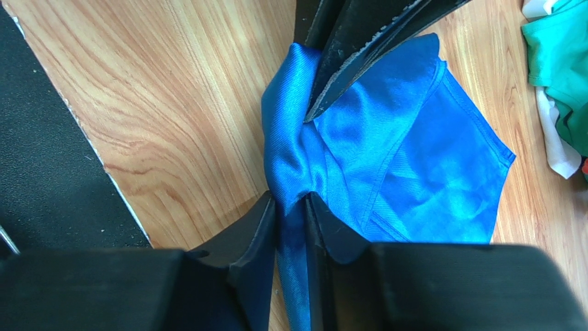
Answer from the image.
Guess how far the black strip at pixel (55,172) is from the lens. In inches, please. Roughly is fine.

5

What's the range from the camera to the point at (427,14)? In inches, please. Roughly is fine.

5

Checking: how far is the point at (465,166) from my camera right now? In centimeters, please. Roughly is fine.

25

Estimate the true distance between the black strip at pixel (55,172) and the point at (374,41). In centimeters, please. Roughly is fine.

14

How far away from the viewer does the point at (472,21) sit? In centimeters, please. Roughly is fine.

27

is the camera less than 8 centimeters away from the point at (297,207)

no

